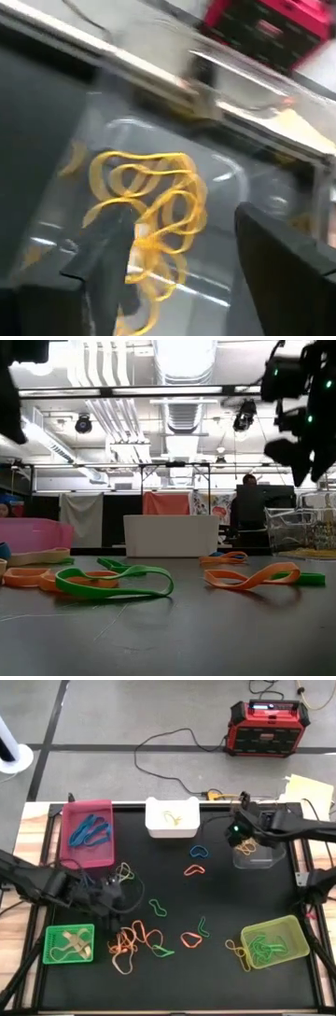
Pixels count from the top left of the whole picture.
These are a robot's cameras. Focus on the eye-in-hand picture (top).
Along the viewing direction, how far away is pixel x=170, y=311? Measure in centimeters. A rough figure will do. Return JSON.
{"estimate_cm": 23}

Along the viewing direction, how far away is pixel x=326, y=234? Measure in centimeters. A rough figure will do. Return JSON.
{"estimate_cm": 29}

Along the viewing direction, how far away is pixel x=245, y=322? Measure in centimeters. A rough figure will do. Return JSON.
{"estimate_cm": 25}

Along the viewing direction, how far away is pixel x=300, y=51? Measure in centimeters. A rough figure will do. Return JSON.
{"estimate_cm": 136}

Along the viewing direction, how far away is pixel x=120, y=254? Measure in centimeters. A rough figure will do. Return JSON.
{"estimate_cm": 9}

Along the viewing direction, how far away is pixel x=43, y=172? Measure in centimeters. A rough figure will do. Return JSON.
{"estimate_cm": 24}

